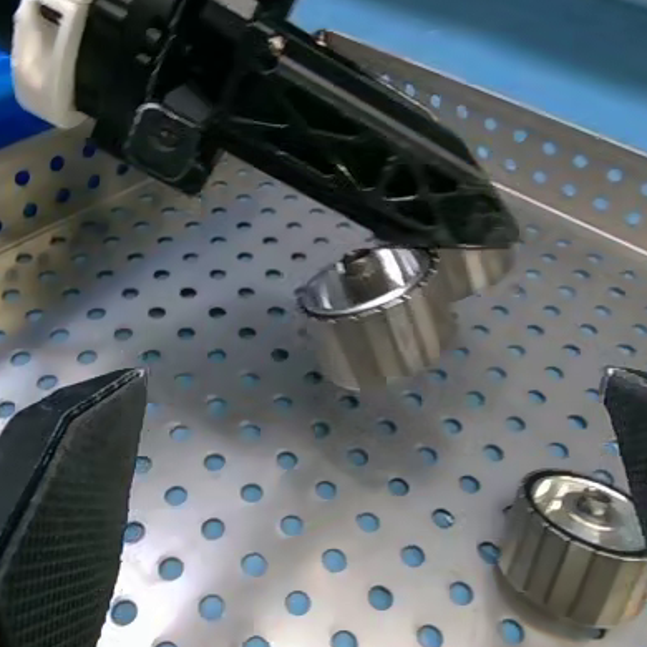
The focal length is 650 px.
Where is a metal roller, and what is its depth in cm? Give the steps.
Position in the image: (574, 548)
Edges: (560, 618), (598, 482)
Size in pixels = √((598 - 560)² + (618 - 482)²) = 141 px
True size ≈ 3.4 cm
Depth = focal length × true size / size in pixels = 650 × 3.4 / 141 = 15.7 cm
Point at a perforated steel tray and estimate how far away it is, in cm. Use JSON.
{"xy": [316, 526], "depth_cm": 17.7}
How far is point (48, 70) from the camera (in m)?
0.133
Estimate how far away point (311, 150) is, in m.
0.144
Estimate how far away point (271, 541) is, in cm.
17.3
